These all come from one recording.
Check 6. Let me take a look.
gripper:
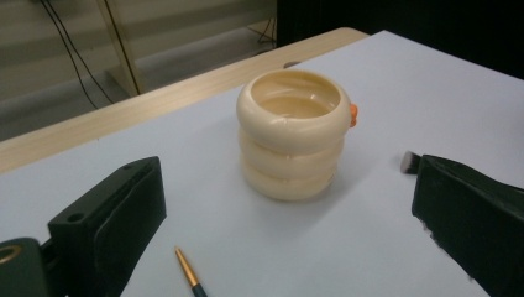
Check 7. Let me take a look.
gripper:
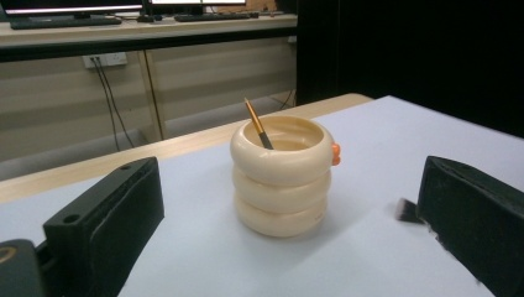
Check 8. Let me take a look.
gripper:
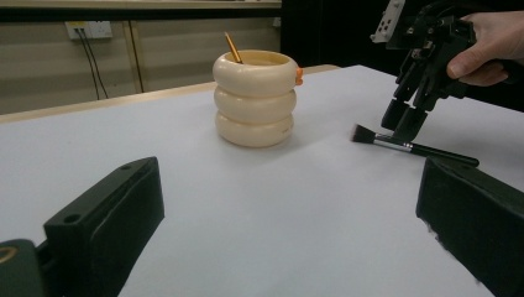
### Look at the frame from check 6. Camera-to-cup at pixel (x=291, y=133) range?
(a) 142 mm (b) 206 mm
b

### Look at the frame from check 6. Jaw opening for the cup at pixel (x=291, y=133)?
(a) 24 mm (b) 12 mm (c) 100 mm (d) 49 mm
c

